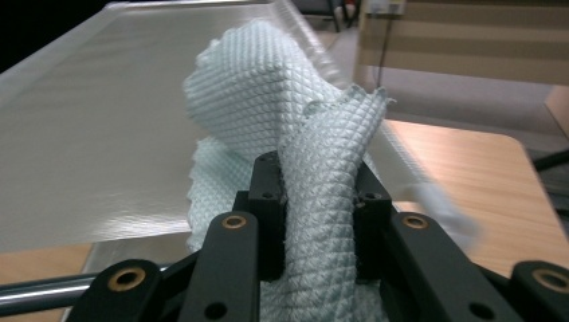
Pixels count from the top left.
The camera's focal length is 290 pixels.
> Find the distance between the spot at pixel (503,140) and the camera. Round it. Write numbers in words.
forty-seven centimetres
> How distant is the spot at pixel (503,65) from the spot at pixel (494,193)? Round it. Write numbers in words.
one hundred thirty-three centimetres
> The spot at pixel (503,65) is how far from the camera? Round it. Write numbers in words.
one hundred thirty-six centimetres
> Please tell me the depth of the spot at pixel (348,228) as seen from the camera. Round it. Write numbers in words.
eight centimetres
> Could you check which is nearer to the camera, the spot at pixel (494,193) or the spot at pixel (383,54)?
the spot at pixel (494,193)
